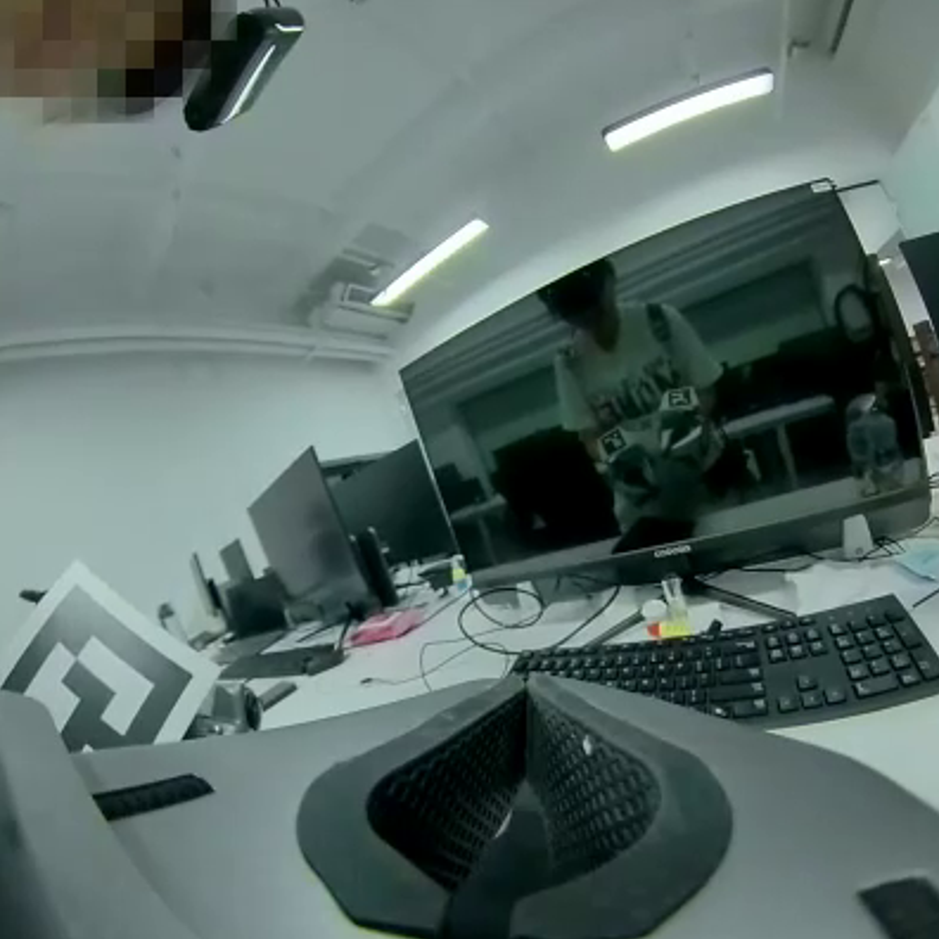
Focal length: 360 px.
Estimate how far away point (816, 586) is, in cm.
33.0
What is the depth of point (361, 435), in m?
3.569
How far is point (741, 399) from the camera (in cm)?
33.5
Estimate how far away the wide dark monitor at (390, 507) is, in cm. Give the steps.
Actual span ≈ 35.8 cm
Endpoints: (373, 461), (410, 561)
Apparent span = sqrt((410 - 373)^2 + (561 - 461)^2) = 107 px
Distance = focal length * actual span / apparent span = 360 * 35.8 / 107 = 120.4 cm
